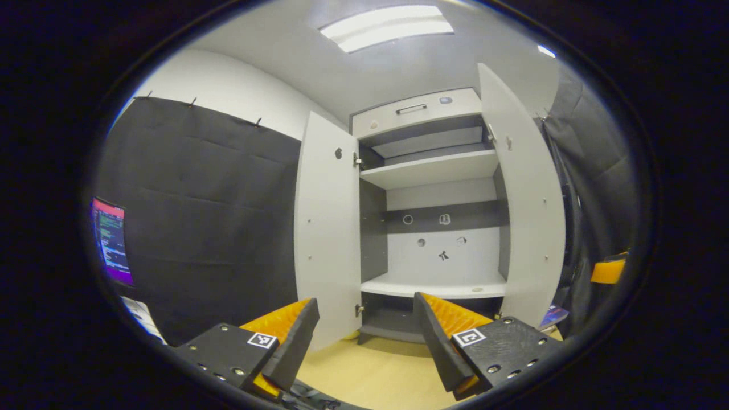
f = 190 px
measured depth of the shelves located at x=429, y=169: 58.3 centimetres.
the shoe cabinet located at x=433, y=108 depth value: 50.8 centimetres.
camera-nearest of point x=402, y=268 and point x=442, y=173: Point x=442, y=173.
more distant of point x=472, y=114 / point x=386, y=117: Point x=386, y=117.
